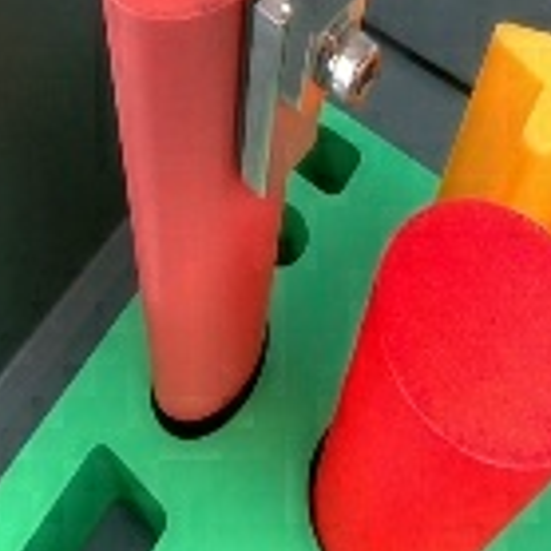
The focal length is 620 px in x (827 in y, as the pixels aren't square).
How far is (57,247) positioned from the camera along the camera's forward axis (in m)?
0.292

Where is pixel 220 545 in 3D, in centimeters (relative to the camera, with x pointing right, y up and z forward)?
(-1.9, -6.9, 21.6)

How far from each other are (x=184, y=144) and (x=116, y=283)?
0.616ft

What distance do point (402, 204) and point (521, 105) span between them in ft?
0.330

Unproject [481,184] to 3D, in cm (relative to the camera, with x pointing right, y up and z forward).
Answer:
(6.4, 2.2, 20.5)

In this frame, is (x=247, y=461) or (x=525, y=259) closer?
(x=525, y=259)

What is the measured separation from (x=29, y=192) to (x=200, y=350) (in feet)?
0.414

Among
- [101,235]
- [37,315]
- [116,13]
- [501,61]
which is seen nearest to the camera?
[116,13]

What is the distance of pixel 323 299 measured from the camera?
0.849 ft

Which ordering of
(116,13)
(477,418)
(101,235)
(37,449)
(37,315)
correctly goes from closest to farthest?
1. (116,13)
2. (477,418)
3. (37,449)
4. (37,315)
5. (101,235)

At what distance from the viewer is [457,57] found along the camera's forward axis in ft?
1.239

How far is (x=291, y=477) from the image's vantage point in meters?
0.228

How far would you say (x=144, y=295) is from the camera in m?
0.188

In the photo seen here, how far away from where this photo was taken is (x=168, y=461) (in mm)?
225

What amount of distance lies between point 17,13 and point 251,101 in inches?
6.47

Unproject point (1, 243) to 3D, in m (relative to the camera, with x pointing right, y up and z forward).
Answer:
(-0.123, 0.010, 0.265)

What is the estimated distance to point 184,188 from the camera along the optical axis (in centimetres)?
14.1

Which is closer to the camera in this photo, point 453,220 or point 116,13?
point 116,13

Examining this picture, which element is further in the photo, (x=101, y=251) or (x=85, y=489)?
(x=101, y=251)

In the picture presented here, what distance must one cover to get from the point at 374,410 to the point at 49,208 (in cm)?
19.0

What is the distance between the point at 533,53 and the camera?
0.178 meters

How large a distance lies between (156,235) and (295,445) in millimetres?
100

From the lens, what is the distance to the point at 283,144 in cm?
13.7
